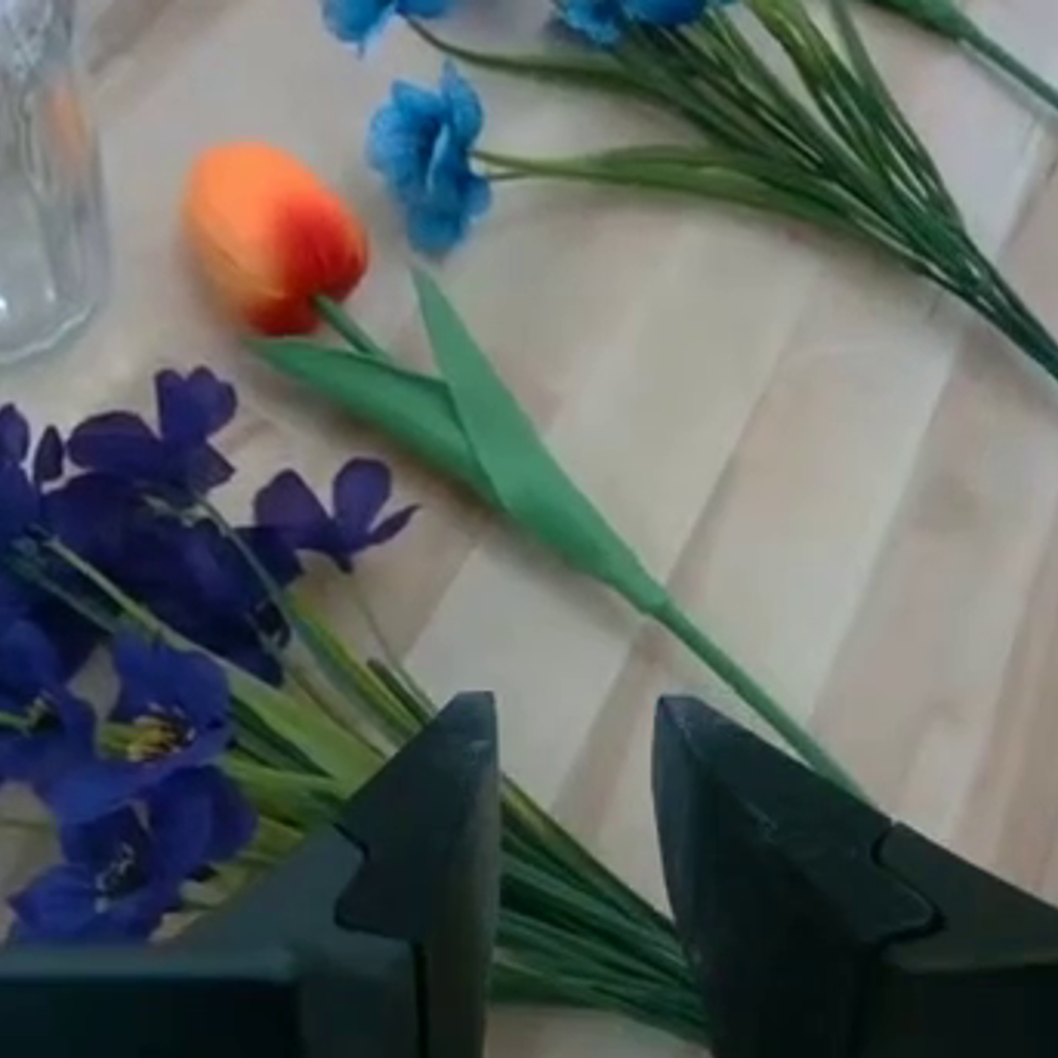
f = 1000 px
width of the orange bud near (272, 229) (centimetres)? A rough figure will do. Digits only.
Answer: 4
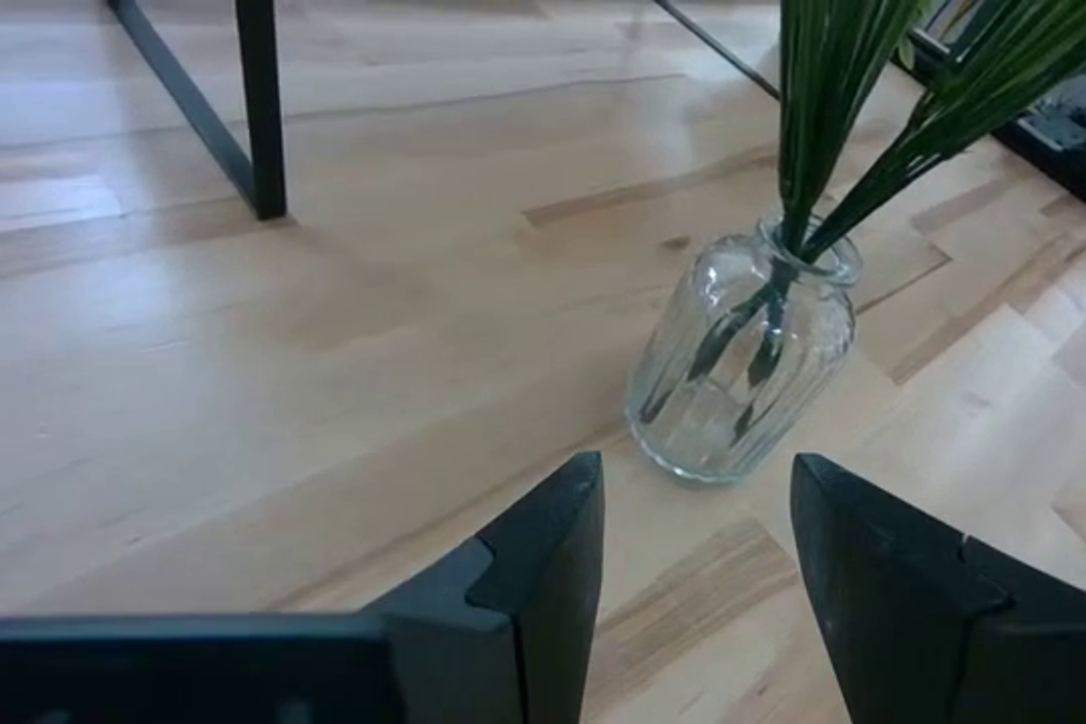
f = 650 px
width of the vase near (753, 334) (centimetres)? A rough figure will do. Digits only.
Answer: 6
